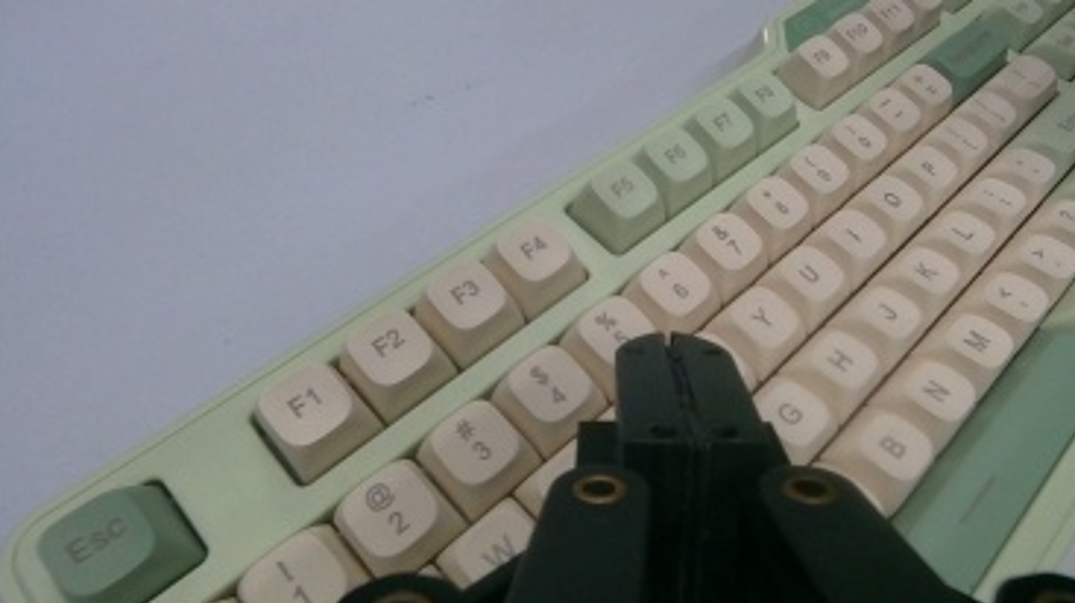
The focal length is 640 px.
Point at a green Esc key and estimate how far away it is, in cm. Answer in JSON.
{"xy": [124, 545], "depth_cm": 10.5}
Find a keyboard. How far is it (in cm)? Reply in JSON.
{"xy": [912, 212], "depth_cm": 16.6}
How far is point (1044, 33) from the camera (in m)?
0.22
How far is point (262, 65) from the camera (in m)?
0.24
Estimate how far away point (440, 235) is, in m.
0.20
